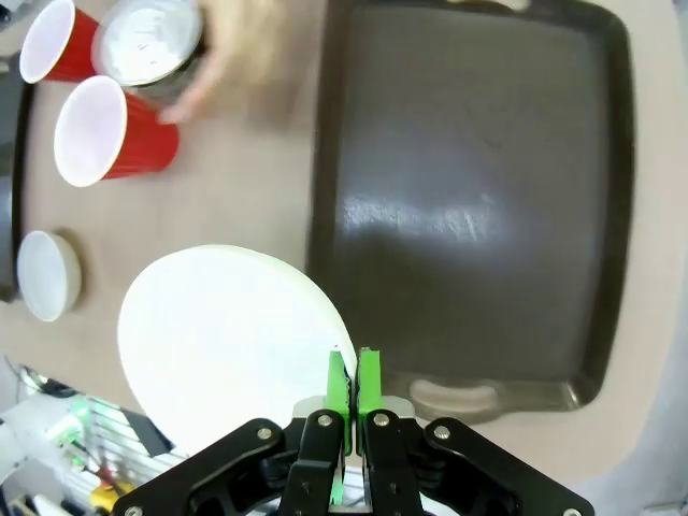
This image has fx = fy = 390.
Note to self: check how much farther the point at column 287, row 168 is from the camera than the point at column 543, row 105. -> About 7cm.
how far away is the tray at column 472, row 226 from the camera in this shot -> About 31cm.
Depth estimate for the point at column 304, row 490, please. -> About 8cm.
Is the point at column 314, row 51 or is the point at column 635, row 177 the farther one from the camera? -> The point at column 314, row 51.
How far off is the point at column 314, row 51 from the tray at column 472, row 226? -> About 21cm.
Quick sanity check: the point at column 513, row 244 more than 14cm out from the camera? (yes/no) -> Yes.
